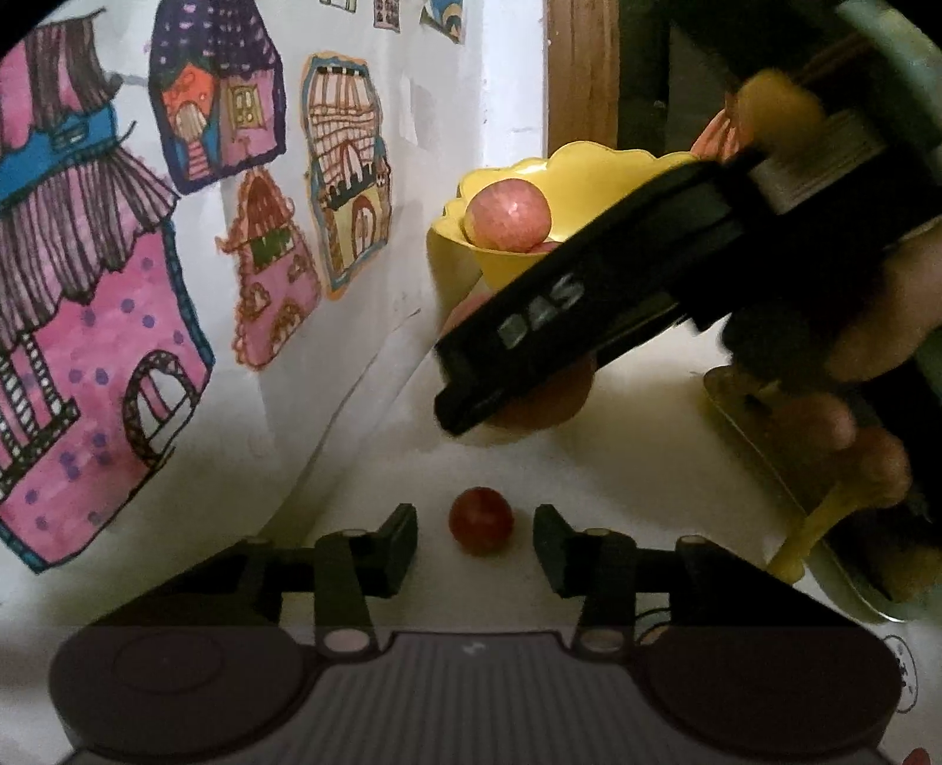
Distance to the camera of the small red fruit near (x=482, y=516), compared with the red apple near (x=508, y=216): closer.
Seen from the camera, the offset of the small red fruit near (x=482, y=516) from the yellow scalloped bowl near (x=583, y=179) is 0.099 metres to the left, 0.253 metres down and 0.199 metres back.
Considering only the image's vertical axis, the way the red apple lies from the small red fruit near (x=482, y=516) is up.
